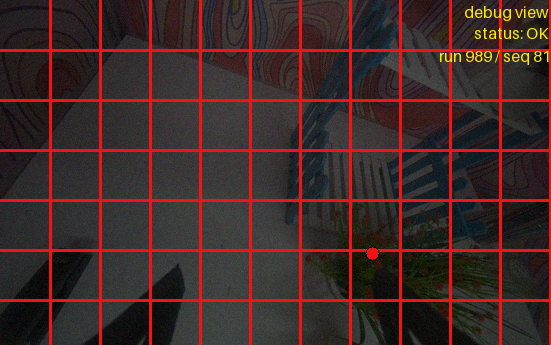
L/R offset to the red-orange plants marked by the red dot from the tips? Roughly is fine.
Right: 12 cm.

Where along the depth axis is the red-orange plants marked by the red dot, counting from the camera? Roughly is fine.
24 cm.

